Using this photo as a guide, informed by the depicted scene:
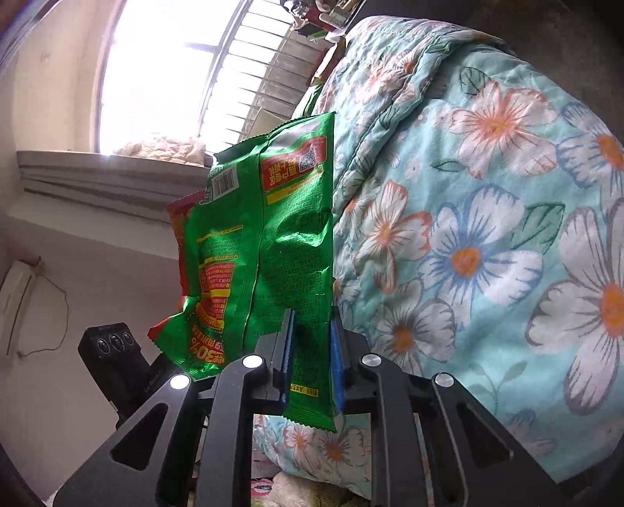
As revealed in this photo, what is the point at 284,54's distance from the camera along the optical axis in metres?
1.539

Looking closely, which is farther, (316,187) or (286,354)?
(316,187)

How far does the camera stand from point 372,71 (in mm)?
187

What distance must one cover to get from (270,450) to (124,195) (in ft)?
5.388

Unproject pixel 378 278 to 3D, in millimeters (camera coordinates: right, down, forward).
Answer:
(47, 14, 157)

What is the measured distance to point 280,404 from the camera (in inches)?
2.59

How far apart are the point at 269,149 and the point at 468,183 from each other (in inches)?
4.93

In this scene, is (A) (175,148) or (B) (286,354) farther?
(A) (175,148)

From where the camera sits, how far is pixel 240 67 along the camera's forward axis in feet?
5.167

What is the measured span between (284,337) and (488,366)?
0.286 ft

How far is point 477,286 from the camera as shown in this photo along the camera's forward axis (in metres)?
0.088

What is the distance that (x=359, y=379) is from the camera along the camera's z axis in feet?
0.240

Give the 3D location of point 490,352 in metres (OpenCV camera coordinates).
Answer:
(0.073, 0.038, 0.071)

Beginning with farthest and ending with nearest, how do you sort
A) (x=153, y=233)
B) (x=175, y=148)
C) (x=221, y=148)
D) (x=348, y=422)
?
(x=221, y=148)
(x=175, y=148)
(x=153, y=233)
(x=348, y=422)

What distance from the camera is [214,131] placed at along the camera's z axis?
79.67 inches

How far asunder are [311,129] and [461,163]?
9.0 cm

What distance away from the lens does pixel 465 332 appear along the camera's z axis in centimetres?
8.7
